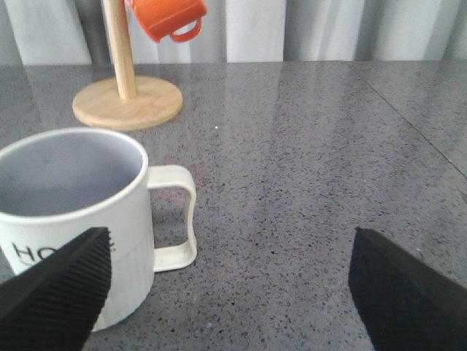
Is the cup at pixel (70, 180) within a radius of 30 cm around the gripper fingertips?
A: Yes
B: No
A
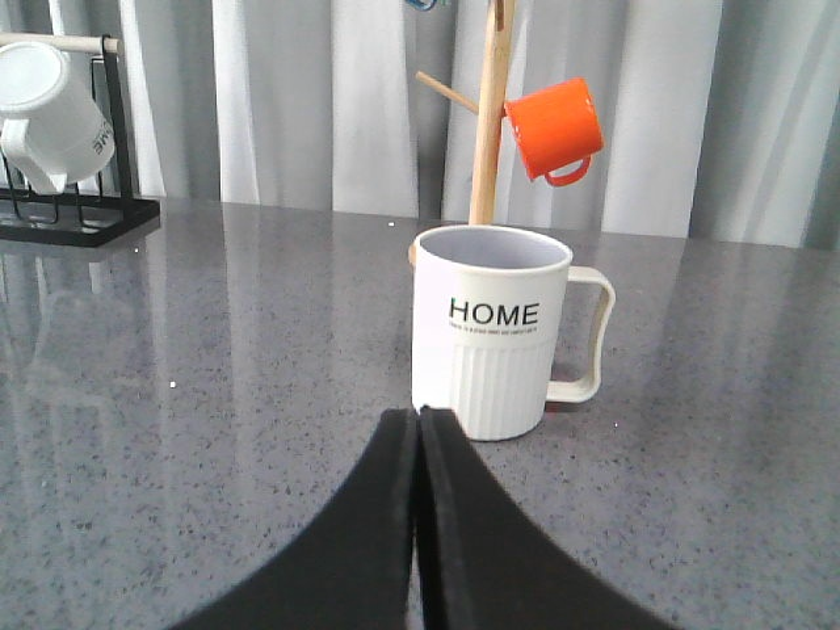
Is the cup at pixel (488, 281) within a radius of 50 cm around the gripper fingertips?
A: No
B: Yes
B
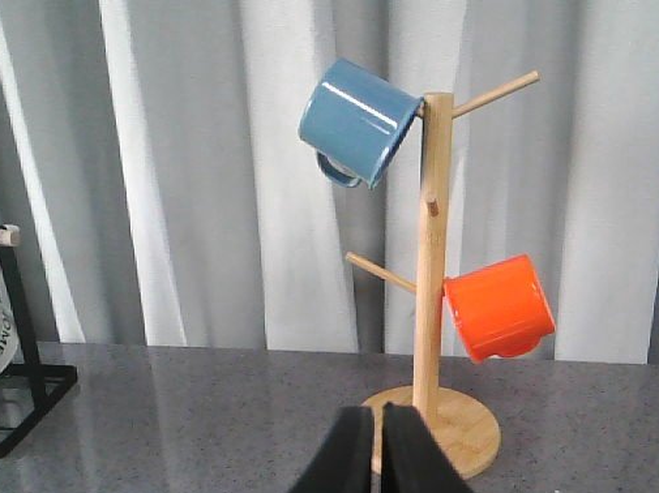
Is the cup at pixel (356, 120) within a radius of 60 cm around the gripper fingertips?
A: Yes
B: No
A
